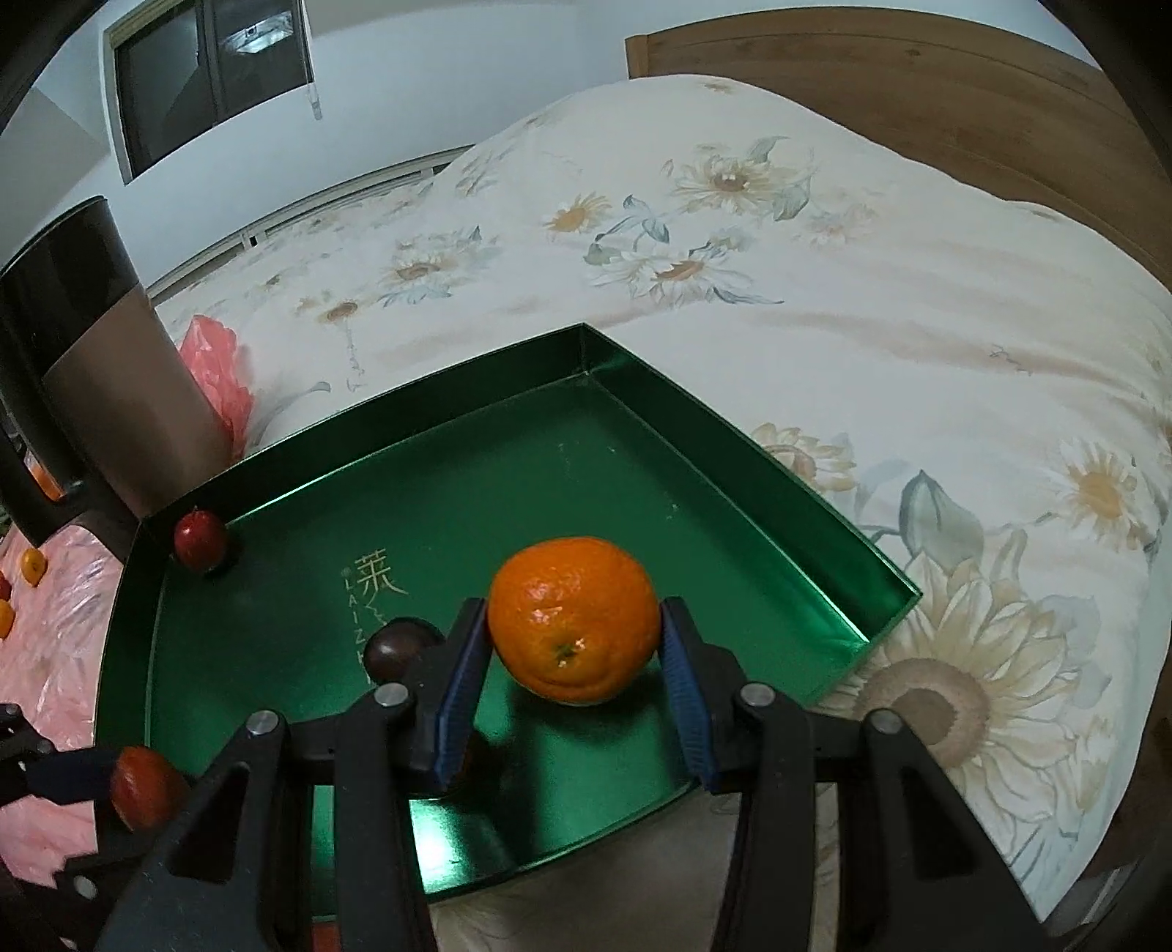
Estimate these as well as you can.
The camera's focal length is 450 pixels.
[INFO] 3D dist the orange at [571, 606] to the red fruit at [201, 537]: 19.7 cm
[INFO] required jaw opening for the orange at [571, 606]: 4.0 cm
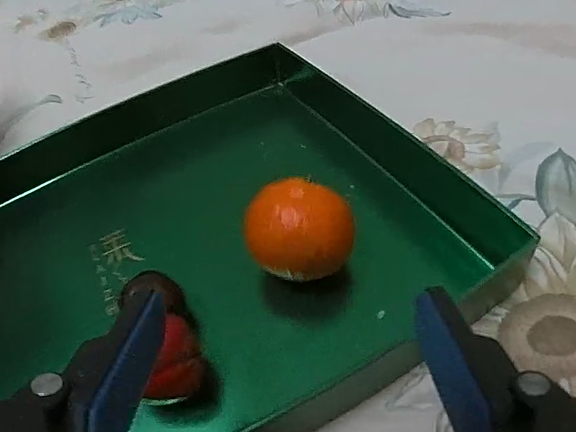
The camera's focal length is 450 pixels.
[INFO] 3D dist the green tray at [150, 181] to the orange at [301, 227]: 12.2 cm
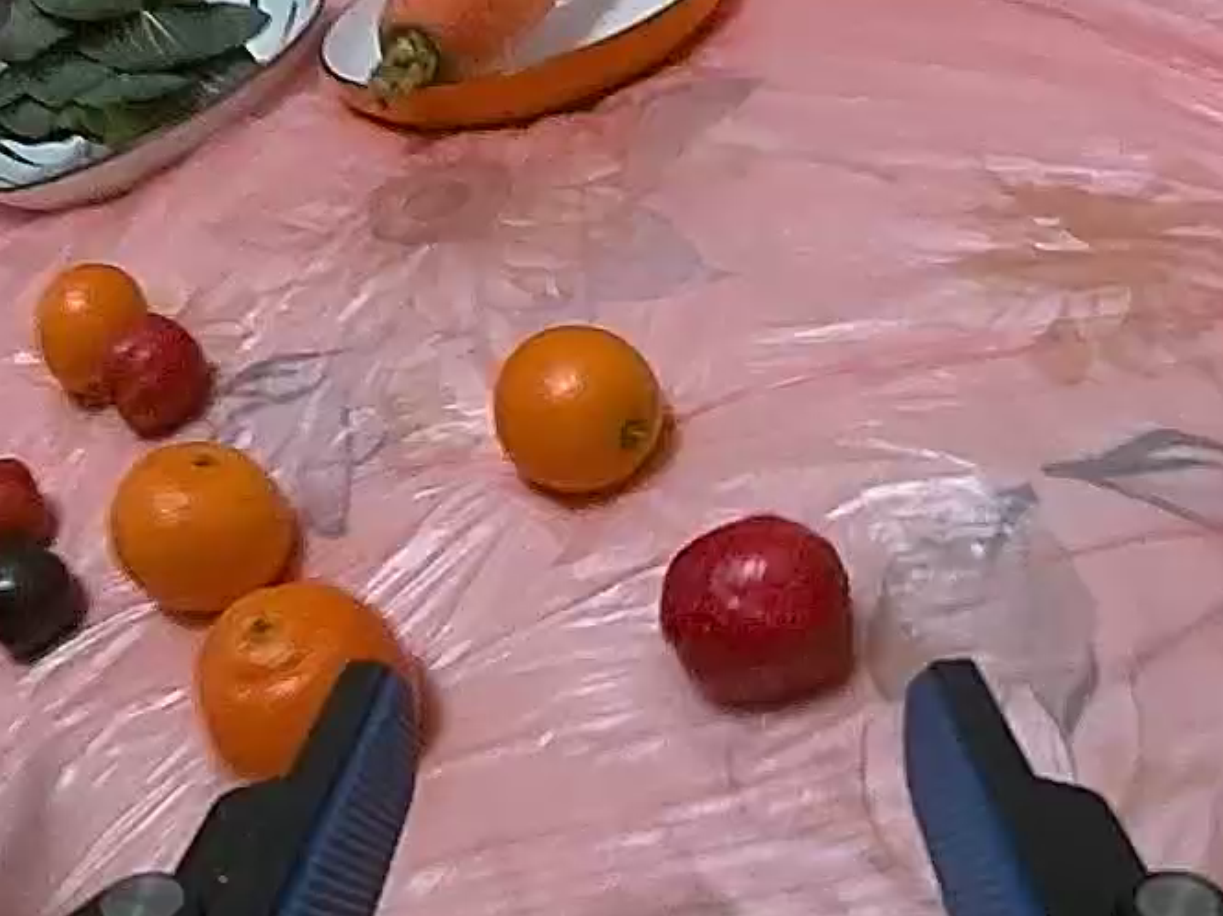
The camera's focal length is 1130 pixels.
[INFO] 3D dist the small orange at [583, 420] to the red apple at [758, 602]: 6.7 cm
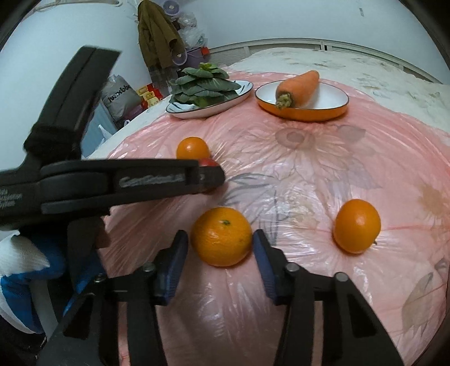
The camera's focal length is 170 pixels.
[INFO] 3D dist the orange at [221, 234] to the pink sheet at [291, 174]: 8.9 cm
